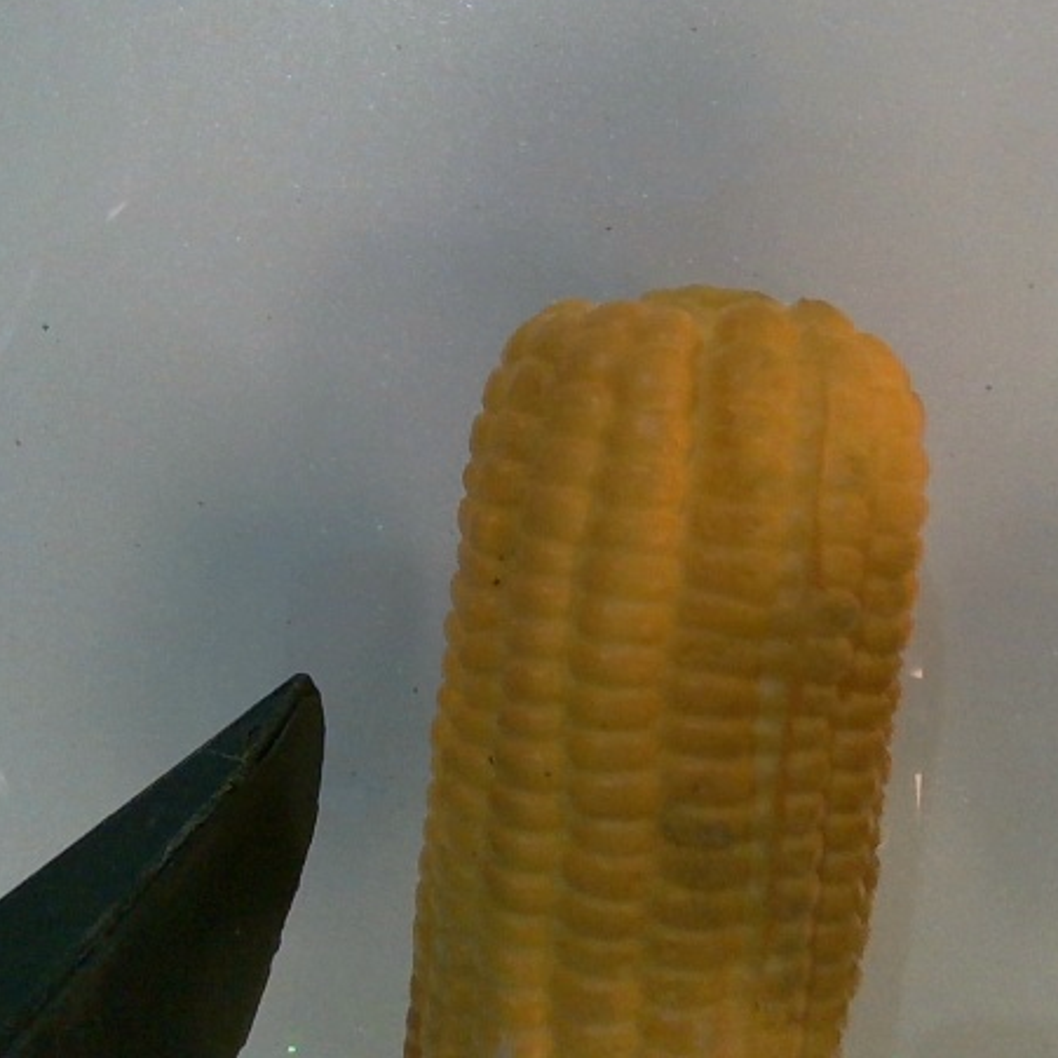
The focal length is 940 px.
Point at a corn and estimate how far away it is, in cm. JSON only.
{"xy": [679, 625], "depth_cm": 8.5}
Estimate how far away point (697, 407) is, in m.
0.088
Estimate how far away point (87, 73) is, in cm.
13.9
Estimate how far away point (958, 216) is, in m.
0.135
